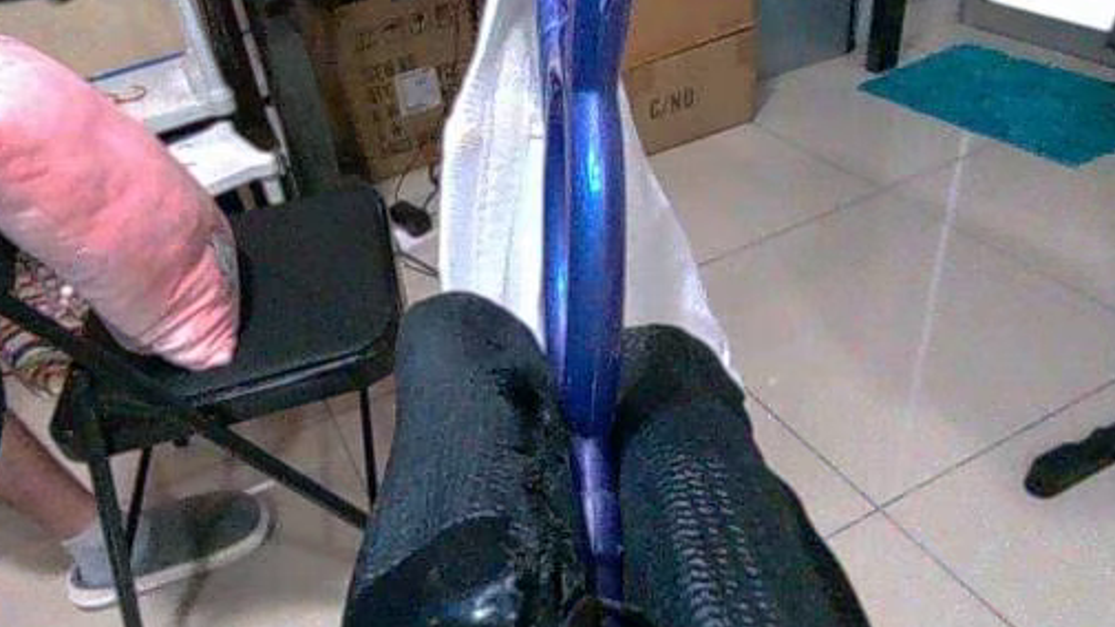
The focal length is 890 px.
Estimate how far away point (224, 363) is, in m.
0.94
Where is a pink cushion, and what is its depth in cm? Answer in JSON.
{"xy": [34, 149], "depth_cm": 76.2}
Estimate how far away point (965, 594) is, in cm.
94.3
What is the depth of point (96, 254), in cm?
80.6
